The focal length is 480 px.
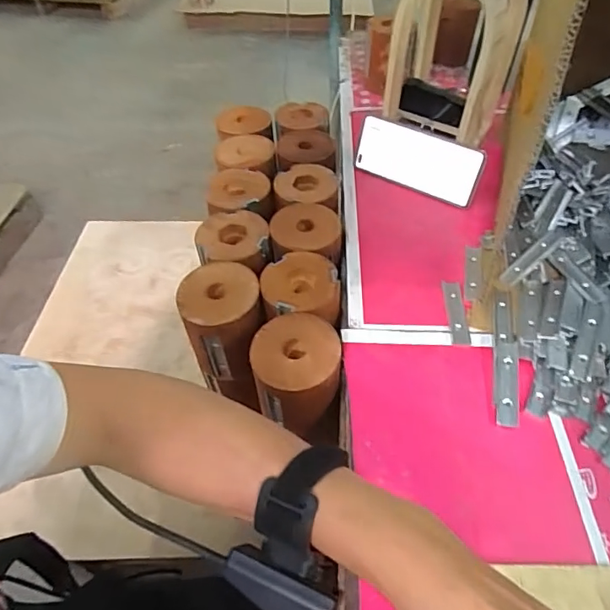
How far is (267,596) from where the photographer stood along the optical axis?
0.30 metres

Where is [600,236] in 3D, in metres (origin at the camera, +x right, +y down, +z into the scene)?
(0.328, -0.076, 0.505)

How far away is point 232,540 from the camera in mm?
625

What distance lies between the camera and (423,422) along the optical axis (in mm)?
411

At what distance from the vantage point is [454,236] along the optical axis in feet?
1.79

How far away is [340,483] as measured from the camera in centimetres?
28.7

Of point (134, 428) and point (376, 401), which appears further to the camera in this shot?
point (376, 401)

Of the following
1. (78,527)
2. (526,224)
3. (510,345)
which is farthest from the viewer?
(78,527)

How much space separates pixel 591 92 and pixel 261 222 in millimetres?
440

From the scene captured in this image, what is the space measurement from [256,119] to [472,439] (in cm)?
50.6

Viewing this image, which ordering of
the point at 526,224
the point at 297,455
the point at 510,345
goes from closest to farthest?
1. the point at 297,455
2. the point at 510,345
3. the point at 526,224

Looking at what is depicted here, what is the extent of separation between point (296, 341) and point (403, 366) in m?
0.10

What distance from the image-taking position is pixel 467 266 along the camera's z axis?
52.5 cm

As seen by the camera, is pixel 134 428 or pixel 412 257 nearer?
pixel 134 428

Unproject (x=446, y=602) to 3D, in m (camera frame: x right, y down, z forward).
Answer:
(0.068, 0.140, 0.239)

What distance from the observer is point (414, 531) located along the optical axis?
10.32 inches

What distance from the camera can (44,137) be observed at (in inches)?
79.39

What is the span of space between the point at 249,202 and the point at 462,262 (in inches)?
10.05

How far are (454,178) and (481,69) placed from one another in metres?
0.13

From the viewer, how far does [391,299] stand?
0.50 metres

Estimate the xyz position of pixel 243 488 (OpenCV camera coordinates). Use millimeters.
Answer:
(-35, 106, 298)

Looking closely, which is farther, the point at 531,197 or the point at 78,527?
the point at 78,527
